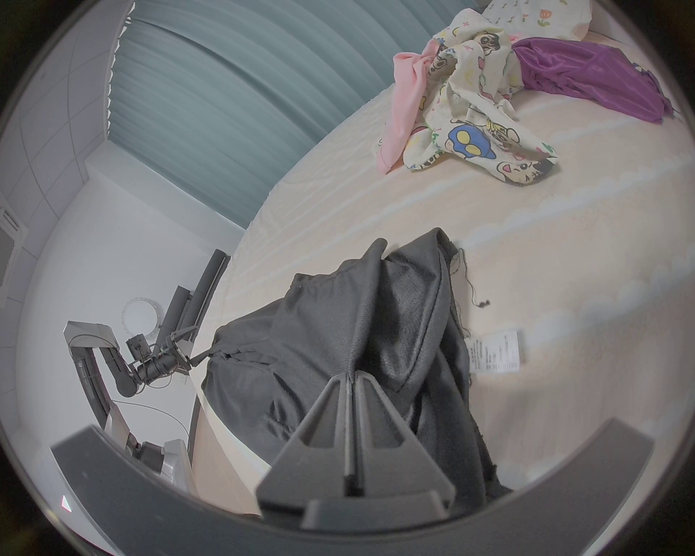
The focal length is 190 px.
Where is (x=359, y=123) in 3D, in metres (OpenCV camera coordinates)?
(0.047, -0.557, 0.559)

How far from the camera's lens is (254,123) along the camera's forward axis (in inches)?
45.86

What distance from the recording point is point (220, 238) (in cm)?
214.0

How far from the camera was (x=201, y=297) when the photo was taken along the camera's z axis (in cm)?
185.5

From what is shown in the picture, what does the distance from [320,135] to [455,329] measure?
1668 millimetres

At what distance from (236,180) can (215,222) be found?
76.2cm

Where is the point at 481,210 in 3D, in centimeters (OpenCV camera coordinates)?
(10.9, -5.5, 12.7)

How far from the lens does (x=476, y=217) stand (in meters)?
0.128

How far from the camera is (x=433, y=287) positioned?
4.33 inches

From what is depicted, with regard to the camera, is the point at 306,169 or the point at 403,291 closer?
the point at 403,291

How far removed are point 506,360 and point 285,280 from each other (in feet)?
1.003

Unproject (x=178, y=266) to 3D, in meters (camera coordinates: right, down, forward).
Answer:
(-2.057, -0.139, 1.805)

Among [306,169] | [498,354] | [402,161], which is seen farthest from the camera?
[306,169]

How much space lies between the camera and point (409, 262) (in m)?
0.130

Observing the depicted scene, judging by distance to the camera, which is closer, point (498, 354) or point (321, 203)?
point (498, 354)

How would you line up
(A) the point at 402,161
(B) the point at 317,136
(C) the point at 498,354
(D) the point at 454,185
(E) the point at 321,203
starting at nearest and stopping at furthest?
(C) the point at 498,354 → (D) the point at 454,185 → (A) the point at 402,161 → (E) the point at 321,203 → (B) the point at 317,136

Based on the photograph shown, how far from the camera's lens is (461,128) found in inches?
4.97

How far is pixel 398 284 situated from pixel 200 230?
2.684m

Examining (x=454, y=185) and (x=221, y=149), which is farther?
(x=221, y=149)

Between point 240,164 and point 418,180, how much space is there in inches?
78.00

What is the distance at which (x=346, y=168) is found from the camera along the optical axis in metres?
0.373

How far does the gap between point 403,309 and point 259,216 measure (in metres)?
1.126

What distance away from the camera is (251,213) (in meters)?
2.116
